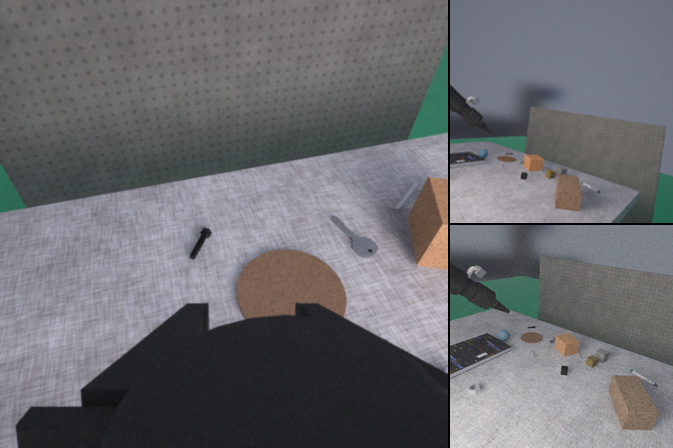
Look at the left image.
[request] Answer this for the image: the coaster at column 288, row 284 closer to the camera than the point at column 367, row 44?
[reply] yes
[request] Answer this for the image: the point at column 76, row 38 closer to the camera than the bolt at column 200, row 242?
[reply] no
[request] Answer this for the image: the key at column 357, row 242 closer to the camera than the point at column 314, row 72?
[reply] yes
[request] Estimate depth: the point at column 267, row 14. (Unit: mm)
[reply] 627 millimetres
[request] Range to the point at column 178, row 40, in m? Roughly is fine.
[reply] 0.62 metres
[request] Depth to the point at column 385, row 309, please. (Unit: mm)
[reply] 272 millimetres
